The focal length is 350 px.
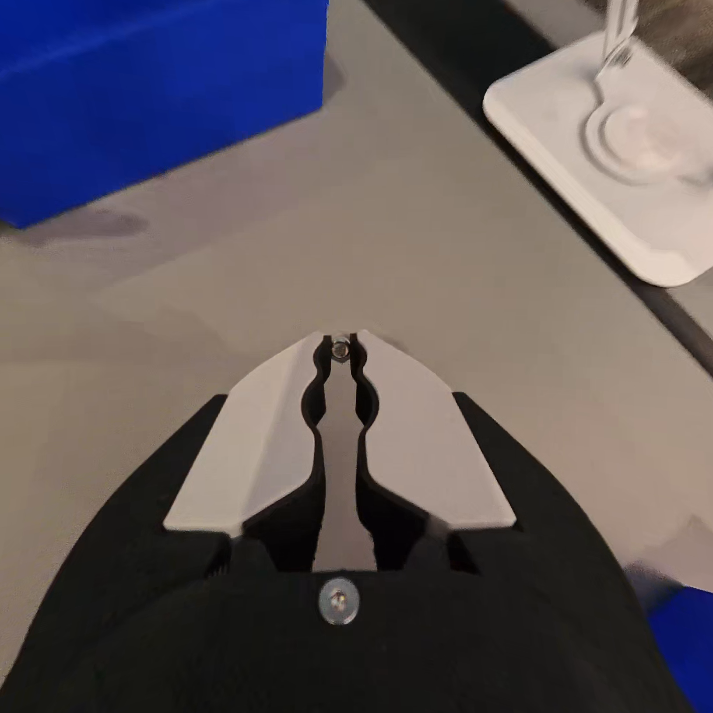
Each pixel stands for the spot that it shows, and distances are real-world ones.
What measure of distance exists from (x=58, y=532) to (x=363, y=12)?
0.497m

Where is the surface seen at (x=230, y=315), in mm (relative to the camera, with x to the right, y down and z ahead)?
(-92, -30, 253)

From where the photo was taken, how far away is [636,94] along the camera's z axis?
12.16 inches

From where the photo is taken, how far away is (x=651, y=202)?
0.284 metres

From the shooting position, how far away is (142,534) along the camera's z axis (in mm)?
61

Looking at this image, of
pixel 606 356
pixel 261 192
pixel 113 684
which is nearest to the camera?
pixel 113 684

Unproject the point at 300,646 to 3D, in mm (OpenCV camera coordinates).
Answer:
(-7, 38, 46)

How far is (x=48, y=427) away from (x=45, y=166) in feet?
0.574

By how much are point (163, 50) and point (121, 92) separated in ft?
0.124

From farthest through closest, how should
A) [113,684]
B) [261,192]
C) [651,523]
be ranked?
[261,192], [651,523], [113,684]

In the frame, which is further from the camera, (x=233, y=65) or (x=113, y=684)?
(x=233, y=65)

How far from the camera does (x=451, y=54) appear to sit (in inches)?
12.90

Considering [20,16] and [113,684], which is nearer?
[113,684]

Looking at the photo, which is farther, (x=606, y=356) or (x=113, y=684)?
(x=606, y=356)

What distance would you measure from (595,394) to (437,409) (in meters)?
0.209

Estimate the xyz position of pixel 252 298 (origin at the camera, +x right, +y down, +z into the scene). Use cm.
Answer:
(-7.7, -4.3, 25.7)

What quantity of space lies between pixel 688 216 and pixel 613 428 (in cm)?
18.3

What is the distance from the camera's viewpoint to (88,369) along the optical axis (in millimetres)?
239

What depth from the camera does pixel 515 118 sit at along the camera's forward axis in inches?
11.93

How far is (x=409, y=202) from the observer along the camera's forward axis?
28.3 centimetres

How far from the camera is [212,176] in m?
0.284

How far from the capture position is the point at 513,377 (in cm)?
24.7

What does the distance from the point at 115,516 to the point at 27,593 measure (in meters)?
0.232
